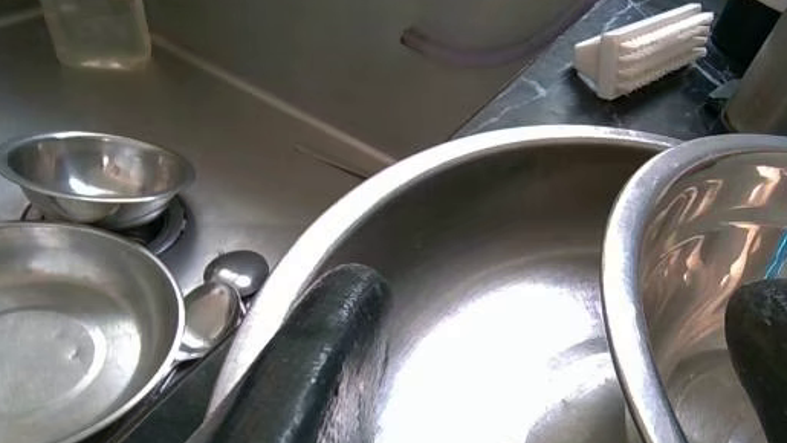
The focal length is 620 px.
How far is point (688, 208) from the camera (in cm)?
13.3
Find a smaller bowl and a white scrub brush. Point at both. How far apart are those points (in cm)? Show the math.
Smaller bowl: pixel (699, 335), depth ≈ 15.1 cm
White scrub brush: pixel (644, 48), depth ≈ 24.5 cm
Difference across the image ≈ 10.6 cm
Depth difference = 24.5 - 15.1 = 9.4 cm
Total distance = sqrt(difference across the image^2 + depth difference^2) = sqrt(10.6^2 + 9.4^2) = 14.2 cm
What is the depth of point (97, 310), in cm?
38.0
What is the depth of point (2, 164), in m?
0.393
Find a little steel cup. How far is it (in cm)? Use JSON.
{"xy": [95, 176], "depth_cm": 44.6}
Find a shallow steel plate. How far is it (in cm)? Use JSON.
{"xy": [60, 336], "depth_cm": 36.3}
